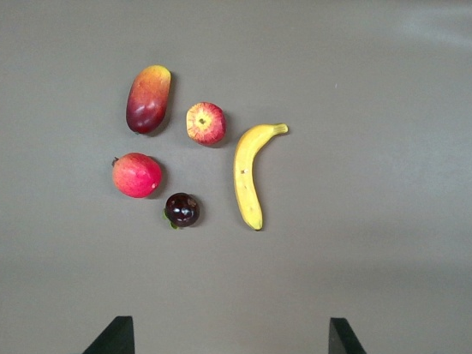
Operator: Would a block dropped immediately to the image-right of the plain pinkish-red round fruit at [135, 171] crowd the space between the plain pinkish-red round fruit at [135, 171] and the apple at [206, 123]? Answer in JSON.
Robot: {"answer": "yes"}
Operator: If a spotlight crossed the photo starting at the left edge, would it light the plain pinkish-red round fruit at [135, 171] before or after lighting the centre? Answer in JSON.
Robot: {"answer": "before"}
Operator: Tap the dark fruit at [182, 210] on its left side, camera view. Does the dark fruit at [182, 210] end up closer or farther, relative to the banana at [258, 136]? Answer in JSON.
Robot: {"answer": "closer"}
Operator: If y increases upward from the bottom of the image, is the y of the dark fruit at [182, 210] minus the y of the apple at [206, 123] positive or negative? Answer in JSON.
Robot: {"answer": "negative"}
